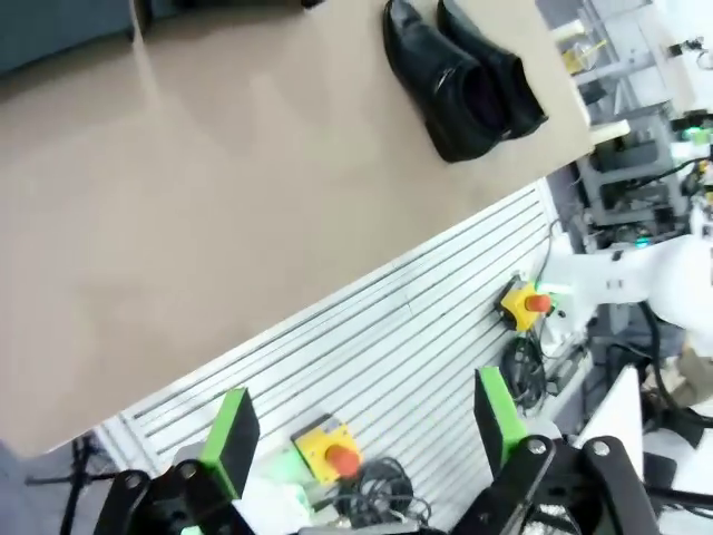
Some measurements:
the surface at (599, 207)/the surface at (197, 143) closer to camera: surface at (197, 143)
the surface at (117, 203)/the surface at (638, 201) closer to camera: surface at (117, 203)
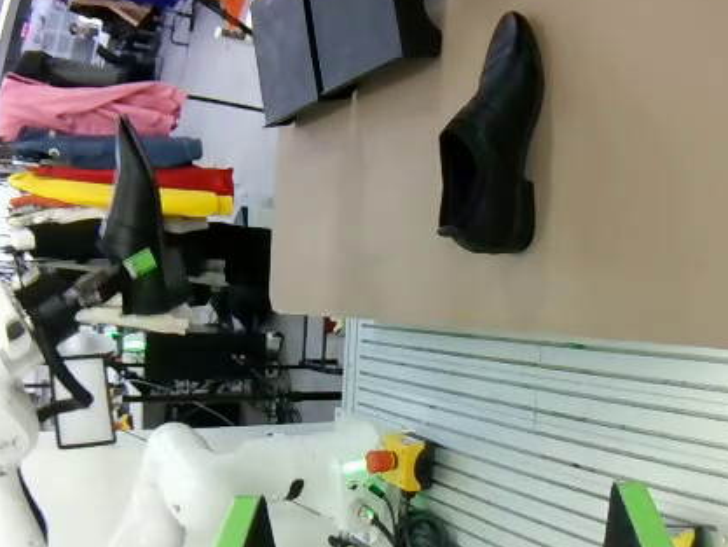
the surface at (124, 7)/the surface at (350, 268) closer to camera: surface at (350, 268)
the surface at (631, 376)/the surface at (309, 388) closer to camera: surface at (631, 376)
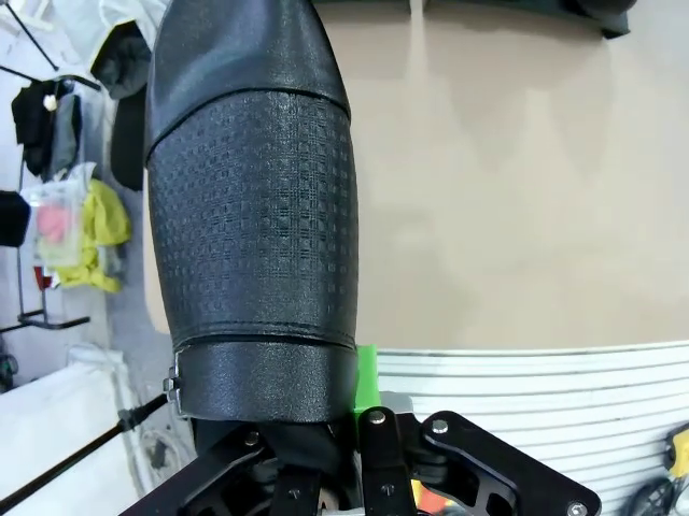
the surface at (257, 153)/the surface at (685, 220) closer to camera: surface at (257, 153)
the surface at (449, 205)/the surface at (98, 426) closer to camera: surface at (449, 205)
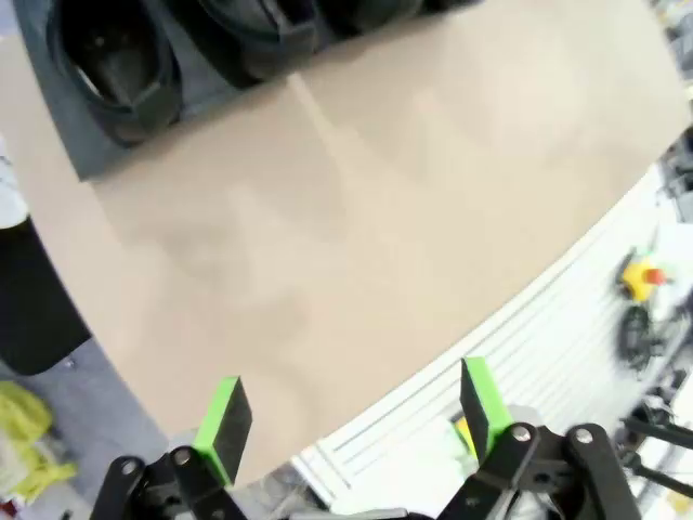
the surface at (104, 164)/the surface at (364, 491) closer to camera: surface at (104, 164)
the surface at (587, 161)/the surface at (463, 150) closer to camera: surface at (463, 150)
